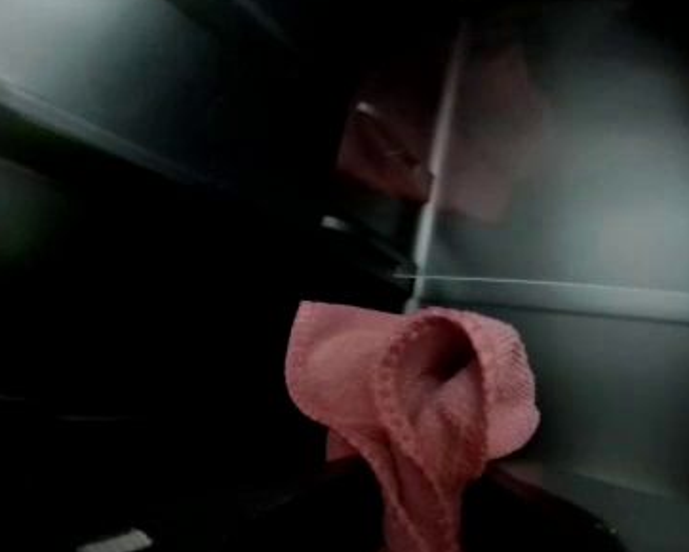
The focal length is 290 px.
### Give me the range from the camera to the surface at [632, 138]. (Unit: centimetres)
Around 13.4 centimetres

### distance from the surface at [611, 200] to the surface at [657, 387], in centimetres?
Around 12.6 centimetres

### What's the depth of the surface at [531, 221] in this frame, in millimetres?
Around 174 millimetres

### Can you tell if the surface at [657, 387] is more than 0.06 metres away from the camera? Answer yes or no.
Yes

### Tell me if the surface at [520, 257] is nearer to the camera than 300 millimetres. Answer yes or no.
Yes

